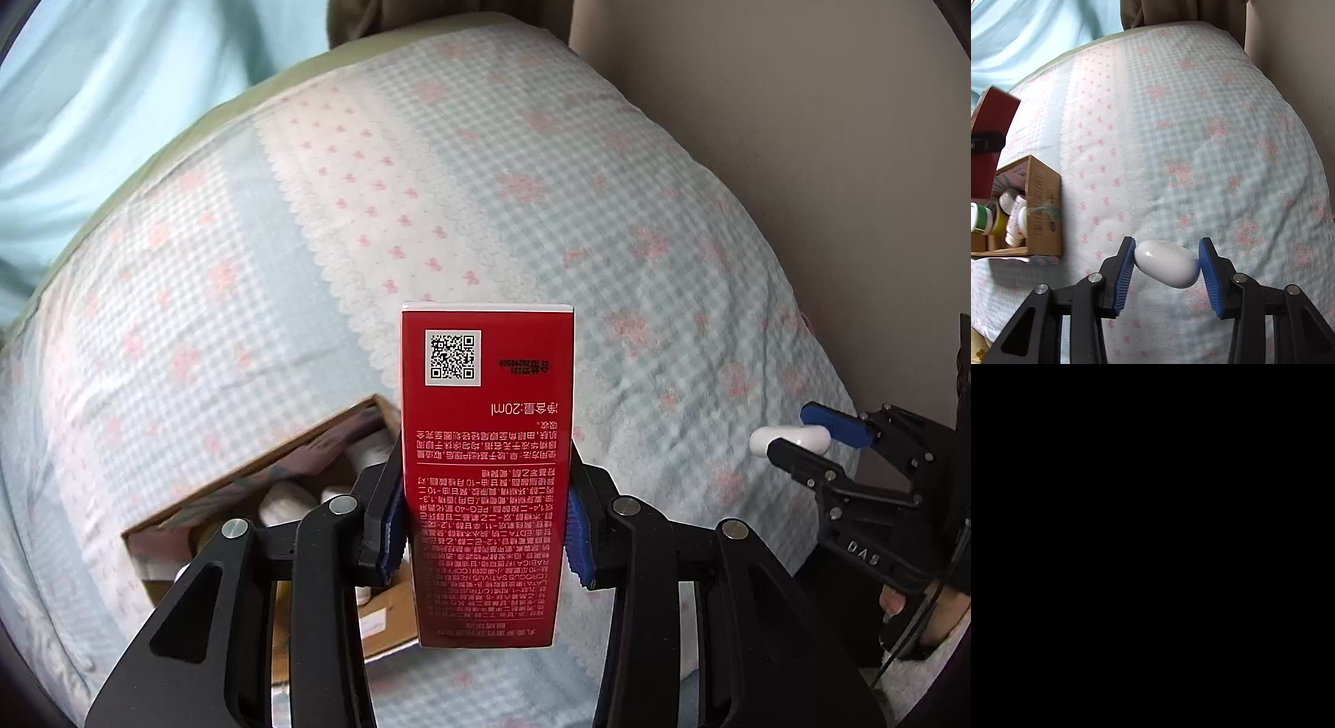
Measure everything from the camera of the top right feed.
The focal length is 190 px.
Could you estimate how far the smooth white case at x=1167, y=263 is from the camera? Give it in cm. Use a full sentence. The smooth white case at x=1167, y=263 sits 9.0 centimeters from the camera.
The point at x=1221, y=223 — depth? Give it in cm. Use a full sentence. The distance from the camera to the point at x=1221, y=223 is 25.7 centimeters.
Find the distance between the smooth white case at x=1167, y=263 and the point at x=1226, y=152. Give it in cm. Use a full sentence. The distance of the smooth white case at x=1167, y=263 from the point at x=1226, y=152 is about 25.1 centimeters.
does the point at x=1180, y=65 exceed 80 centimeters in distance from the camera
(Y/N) N.
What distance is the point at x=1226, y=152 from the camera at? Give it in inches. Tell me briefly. The point at x=1226, y=152 sits 11.5 inches from the camera.
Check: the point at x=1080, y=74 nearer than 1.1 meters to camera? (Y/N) Y.
